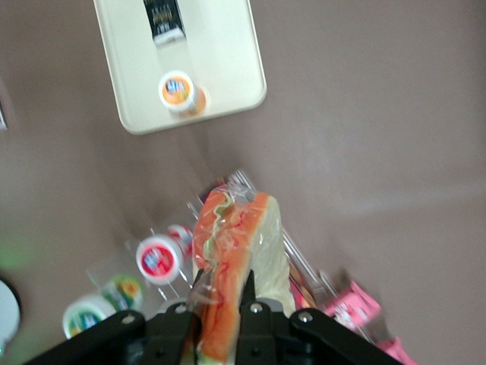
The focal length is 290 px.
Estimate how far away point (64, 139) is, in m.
0.547
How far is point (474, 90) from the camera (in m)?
0.466
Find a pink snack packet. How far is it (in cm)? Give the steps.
Position in the image: (353, 308)
Edge pixels: (338, 296), (366, 323)
Size in the image = √((366 − 338)² + (323 − 296)²) = 39 px
True size ≈ 5.7 cm
Depth = focal length × true size ÷ size in the image = 290 × 5.7 ÷ 39 = 42.4 cm
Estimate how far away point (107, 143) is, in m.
0.538
